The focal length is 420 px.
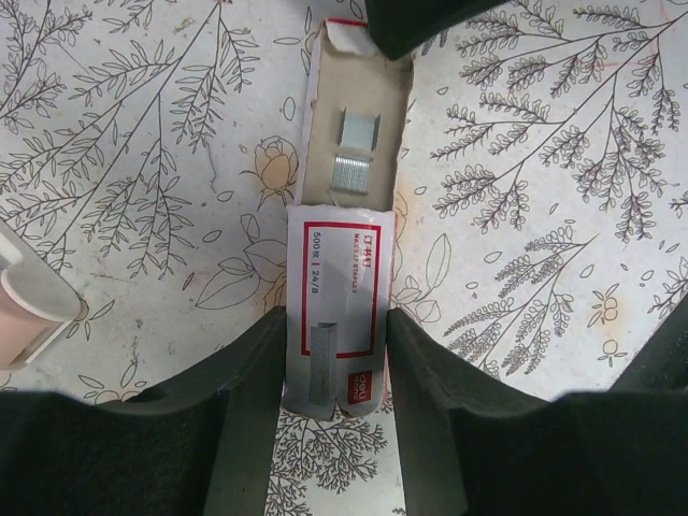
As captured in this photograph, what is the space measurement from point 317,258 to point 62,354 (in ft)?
0.345

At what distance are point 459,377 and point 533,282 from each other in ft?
0.288

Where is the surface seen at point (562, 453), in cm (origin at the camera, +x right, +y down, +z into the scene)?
(1.9, 1.7, 3.7)

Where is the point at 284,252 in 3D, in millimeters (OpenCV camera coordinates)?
(-23, -4, 154)

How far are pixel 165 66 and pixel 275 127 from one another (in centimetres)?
4.6

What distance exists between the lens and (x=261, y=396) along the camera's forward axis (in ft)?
0.335

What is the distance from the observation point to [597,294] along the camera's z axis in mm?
158

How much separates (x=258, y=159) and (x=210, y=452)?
0.366 feet

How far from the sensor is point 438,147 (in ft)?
0.505

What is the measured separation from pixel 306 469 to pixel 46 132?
157 mm

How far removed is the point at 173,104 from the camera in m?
0.151

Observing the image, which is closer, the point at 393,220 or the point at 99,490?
the point at 99,490

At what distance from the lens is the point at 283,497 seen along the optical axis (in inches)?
6.24

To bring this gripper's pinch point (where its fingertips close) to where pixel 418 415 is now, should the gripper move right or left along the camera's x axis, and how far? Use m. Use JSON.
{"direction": "right", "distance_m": 0.019}

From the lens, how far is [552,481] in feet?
0.127

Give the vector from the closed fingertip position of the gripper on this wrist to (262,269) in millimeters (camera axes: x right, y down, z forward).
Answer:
(-27, -17, 5)

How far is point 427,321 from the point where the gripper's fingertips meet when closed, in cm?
3.5

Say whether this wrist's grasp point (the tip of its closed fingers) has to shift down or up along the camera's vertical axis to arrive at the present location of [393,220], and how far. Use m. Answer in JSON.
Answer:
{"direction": "up", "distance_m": 0.033}

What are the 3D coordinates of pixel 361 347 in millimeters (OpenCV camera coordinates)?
(5, 27, 136)

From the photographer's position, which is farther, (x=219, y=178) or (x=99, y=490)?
(x=219, y=178)

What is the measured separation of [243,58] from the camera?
0.495 feet

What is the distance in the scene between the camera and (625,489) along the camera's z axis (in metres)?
0.030

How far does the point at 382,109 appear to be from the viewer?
152mm
